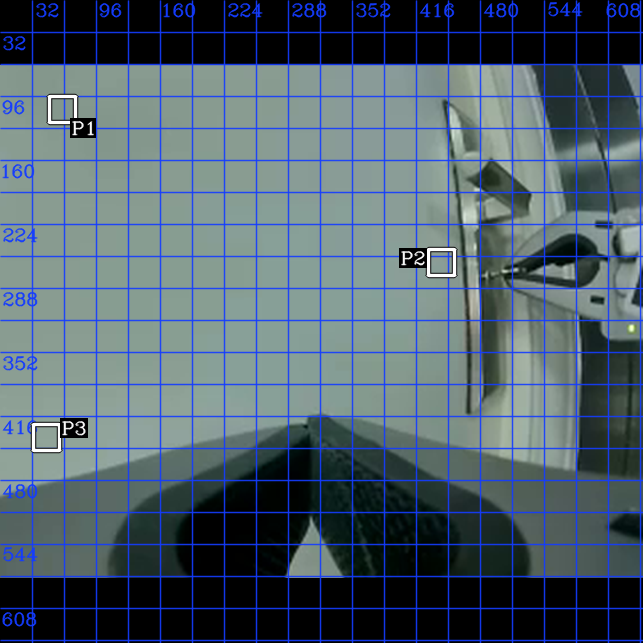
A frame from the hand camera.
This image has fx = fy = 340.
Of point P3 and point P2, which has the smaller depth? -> Point P3.
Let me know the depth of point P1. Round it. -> 11 centimeters.
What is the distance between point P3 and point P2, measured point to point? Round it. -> 30 centimeters.
